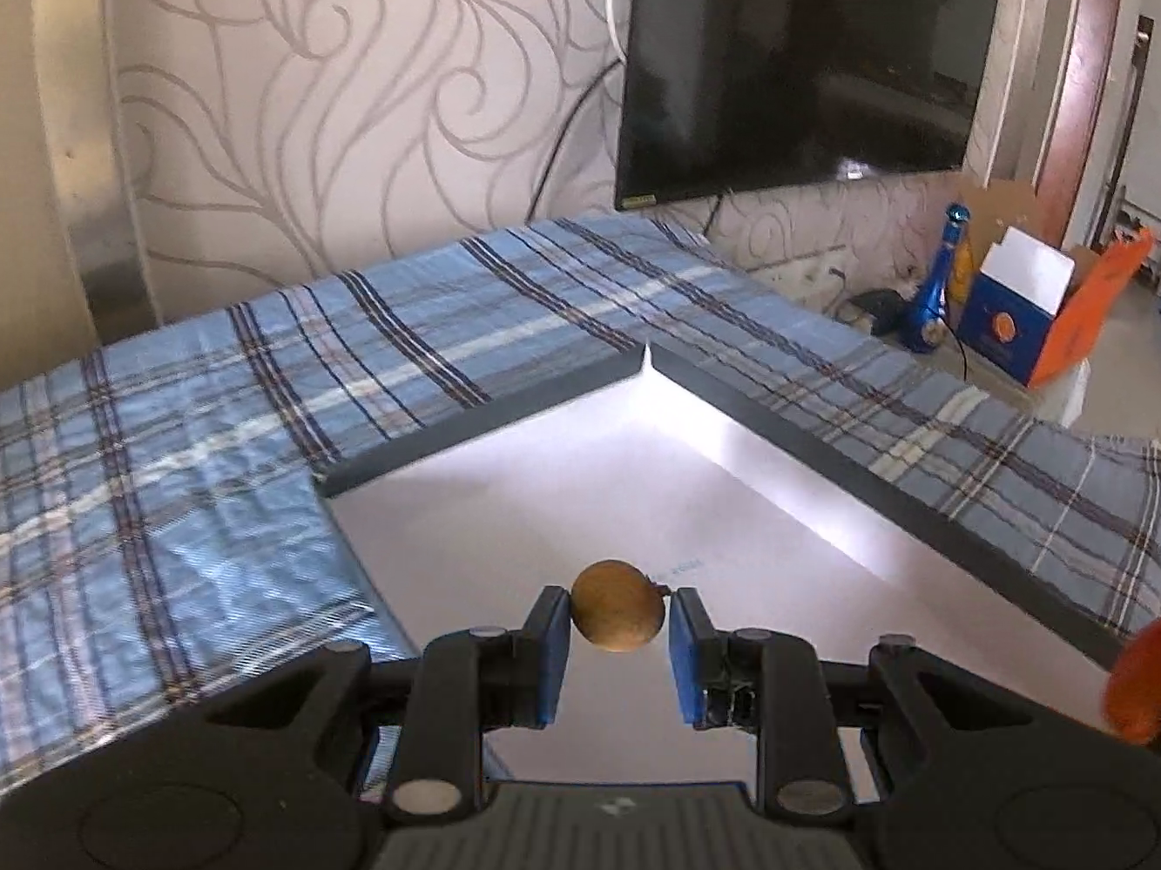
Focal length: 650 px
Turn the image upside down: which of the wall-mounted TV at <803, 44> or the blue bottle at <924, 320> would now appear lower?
the wall-mounted TV
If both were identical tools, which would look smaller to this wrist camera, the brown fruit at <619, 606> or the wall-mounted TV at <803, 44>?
the wall-mounted TV
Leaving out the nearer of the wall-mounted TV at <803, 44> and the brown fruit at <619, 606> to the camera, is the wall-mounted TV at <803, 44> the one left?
yes
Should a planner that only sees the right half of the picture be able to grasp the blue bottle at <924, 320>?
yes
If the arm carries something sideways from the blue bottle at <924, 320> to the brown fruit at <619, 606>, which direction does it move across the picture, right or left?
left
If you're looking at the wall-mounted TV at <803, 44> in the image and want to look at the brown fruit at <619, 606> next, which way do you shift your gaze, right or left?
left
